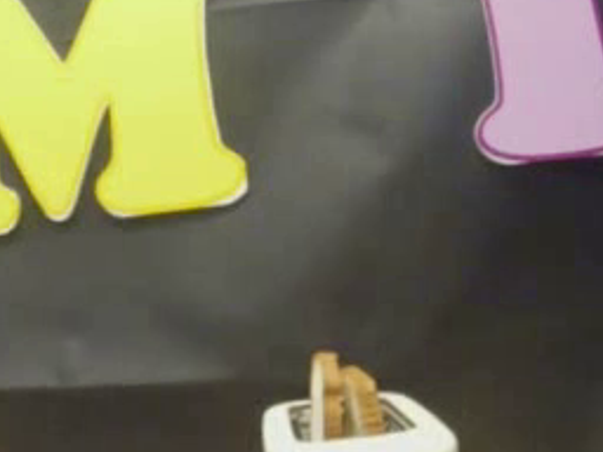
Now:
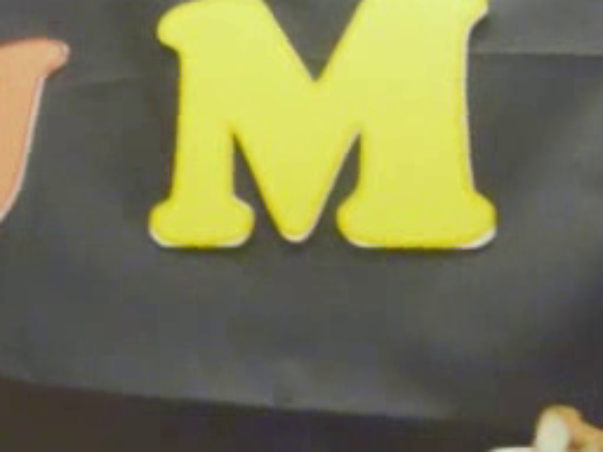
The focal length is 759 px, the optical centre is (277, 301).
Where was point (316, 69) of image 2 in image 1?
[64, 49]
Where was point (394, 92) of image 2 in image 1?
[138, 61]
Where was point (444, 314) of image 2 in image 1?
[209, 274]
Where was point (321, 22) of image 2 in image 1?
[66, 2]
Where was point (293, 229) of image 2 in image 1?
[57, 209]
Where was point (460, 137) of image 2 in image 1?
[204, 96]
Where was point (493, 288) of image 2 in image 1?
[254, 242]
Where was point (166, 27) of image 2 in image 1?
out of view
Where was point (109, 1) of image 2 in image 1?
out of view
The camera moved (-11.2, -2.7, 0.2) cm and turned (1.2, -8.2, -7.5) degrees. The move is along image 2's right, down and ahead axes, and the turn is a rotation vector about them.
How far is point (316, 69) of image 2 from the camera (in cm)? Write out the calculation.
Same point in image 1: (64, 49)
Lens distortion: too large to triangulate
Estimated depth ≈ 72.9 cm
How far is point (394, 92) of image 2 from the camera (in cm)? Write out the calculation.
Same point in image 1: (138, 61)
Lens distortion: too large to triangulate
Estimated depth ≈ 69.5 cm
